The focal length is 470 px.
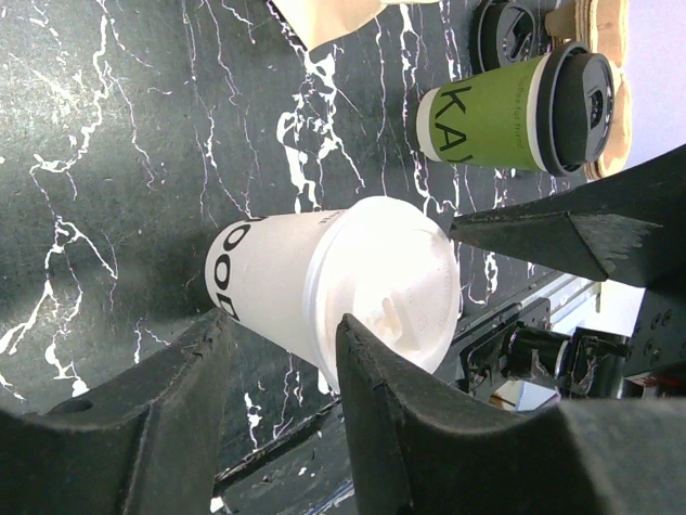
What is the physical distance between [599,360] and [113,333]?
0.441 meters

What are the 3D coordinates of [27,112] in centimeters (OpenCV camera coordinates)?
(-13.9, -6.4, 19.1)

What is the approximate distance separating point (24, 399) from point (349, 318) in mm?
172

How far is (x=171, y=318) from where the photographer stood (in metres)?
0.254

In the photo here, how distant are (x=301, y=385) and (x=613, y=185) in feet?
0.779

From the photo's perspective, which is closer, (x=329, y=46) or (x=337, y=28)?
(x=337, y=28)

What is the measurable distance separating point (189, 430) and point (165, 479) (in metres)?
0.018

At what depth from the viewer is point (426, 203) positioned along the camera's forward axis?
41.9 cm

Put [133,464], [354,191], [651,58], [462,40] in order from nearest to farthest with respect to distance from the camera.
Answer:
[133,464] < [354,191] < [462,40] < [651,58]

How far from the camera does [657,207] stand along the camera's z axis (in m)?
0.152

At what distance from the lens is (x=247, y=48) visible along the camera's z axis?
0.270 metres

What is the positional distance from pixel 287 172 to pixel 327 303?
0.473 feet

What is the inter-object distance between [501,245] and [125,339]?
0.190m

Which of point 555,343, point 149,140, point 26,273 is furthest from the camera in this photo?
point 555,343

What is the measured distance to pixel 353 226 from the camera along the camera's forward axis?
0.191 metres

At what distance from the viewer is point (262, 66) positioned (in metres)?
0.279

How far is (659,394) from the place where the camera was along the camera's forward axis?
7.24 inches

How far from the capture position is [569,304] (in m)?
0.702

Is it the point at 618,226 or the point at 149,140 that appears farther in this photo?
the point at 149,140

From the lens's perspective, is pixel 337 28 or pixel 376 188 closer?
pixel 337 28

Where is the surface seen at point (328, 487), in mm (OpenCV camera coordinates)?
(-12, 184, 373)

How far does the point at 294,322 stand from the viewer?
192mm

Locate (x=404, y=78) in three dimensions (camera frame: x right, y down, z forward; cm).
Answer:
(4.8, -14.1, 37.9)
